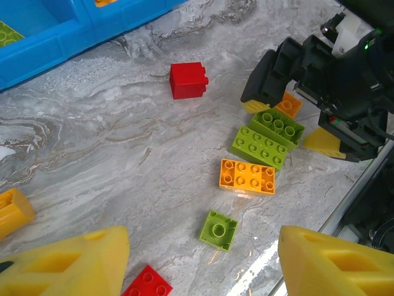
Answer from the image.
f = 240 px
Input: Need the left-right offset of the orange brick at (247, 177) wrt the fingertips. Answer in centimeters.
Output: 5.0 right
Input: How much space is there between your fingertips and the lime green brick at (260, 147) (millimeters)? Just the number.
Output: 207
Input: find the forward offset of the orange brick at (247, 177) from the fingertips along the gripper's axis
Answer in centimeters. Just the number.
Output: 16.0
